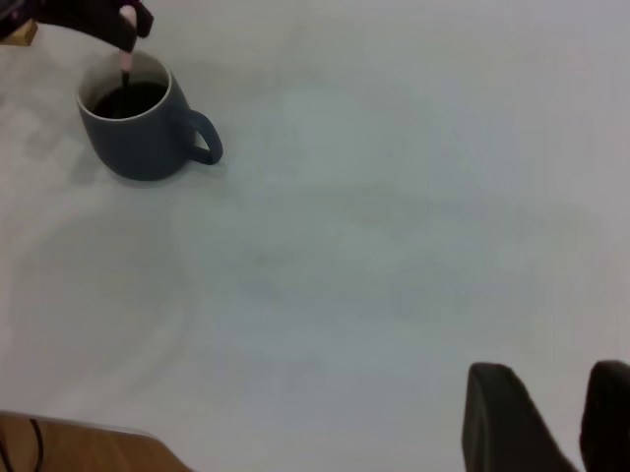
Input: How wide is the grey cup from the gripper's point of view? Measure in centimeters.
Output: 10.1 centimetres.
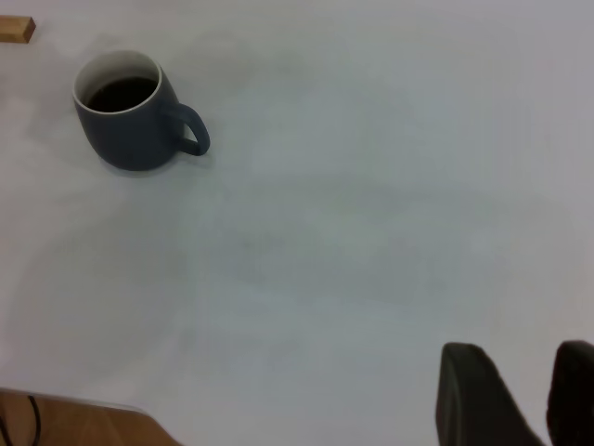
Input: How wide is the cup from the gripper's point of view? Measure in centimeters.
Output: 10.2 centimetres.
